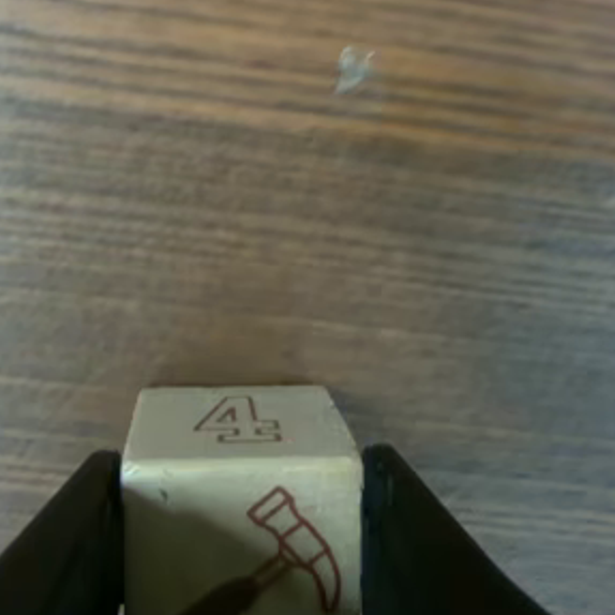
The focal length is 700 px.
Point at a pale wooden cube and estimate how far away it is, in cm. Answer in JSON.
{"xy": [241, 466], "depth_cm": 8.3}
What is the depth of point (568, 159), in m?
0.116
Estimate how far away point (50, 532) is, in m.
0.069
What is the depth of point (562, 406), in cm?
12.0
